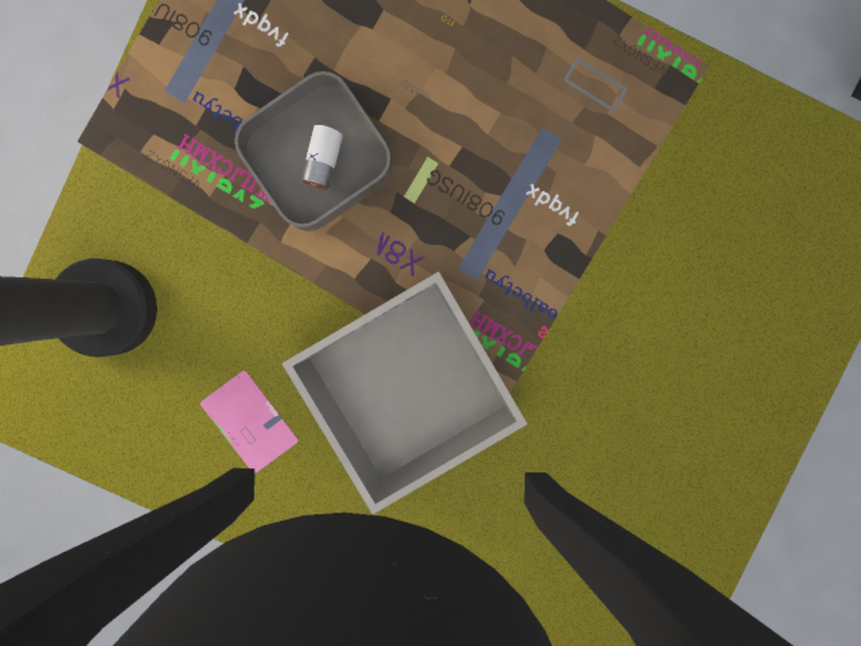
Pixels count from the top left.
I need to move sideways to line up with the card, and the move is 0.155 m to the left.
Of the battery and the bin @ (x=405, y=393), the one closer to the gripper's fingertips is the bin.
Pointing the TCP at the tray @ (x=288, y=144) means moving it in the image up.
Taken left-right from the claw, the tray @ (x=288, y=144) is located 0.114 m to the left.
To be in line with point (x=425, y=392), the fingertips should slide 0.014 m to the right.
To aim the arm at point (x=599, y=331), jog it 0.181 m to the right and 0.041 m up.
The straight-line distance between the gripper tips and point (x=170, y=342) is 0.376 m.
